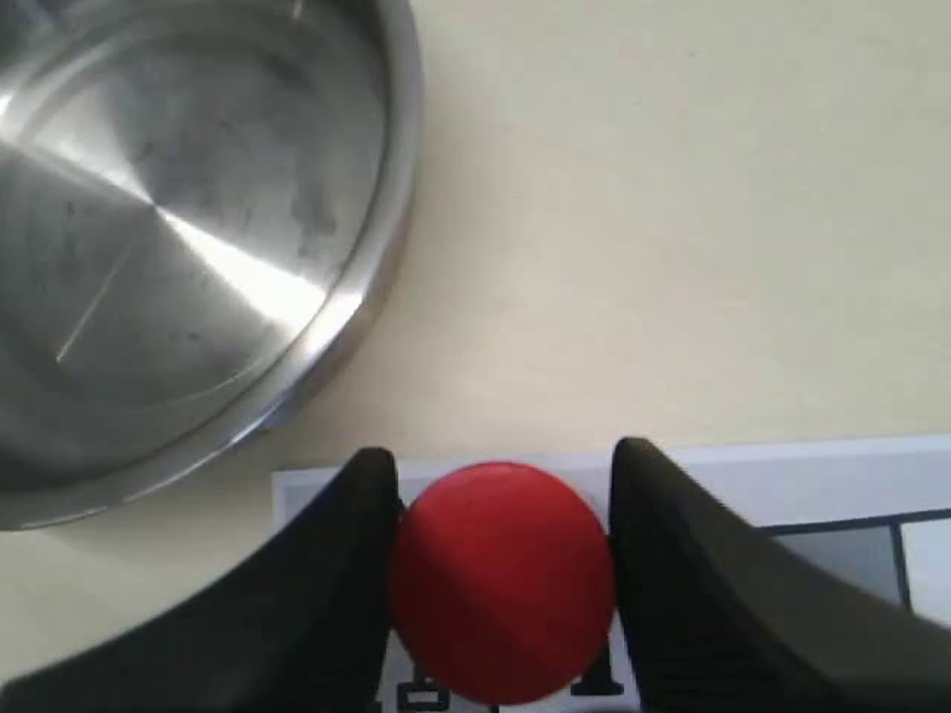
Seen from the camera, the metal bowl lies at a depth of twenty-two centimetres.
